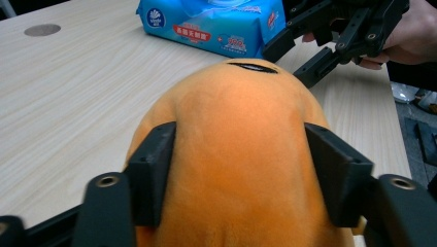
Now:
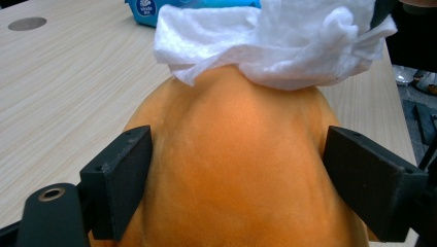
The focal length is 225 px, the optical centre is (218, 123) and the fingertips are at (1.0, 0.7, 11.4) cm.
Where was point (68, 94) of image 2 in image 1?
[78, 98]
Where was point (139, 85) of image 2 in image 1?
[146, 93]
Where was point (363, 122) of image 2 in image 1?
[360, 137]
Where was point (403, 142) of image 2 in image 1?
[399, 157]
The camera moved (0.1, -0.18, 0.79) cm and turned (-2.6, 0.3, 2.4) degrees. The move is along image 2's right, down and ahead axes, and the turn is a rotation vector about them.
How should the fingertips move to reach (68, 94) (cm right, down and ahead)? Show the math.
In image 1: (78, 98)
Lens distortion: small
Corrected for the turn = (78, 98) rotated by (2.6, -0.3, -2.4) degrees = (74, 93)
Parallax in x = 74 - 68 = 6 px, too small to triangulate
Depth ≈ 23.2 cm
Right of the camera ≈ -15.7 cm
Down from the camera ≈ -3.1 cm
From the fingertips = (right, down, depth) - fingertips = (-15.7, -3.1, 23.2) - (1.0, 0.7, 11.4) = (-16.7, -3.8, 11.8) cm
Between the fingers? no
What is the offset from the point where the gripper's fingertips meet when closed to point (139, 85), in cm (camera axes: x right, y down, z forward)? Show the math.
In image 1: (146, 93)
Lens distortion: small
Corrected for the turn = (146, 93) rotated by (2.6, -0.3, -2.4) degrees = (143, 86)
Parallax in x = 143 - 139 = 4 px, too small to triangulate
Depth ≈ 24.5 cm
Right of the camera = (x - centre x) * depth / focal length = (139 - 218) * 24.5 / 225 = -8.6 cm
Down from the camera = (y - centre y) * depth / focal length = (85 - 123) * 24.5 / 225 = -4.1 cm
From the fingertips = (right, down, depth) - fingertips = (-8.6, -4.1, 24.5) - (1.0, 0.7, 11.4) = (-9.6, -4.8, 13.1) cm
Between the fingers? no
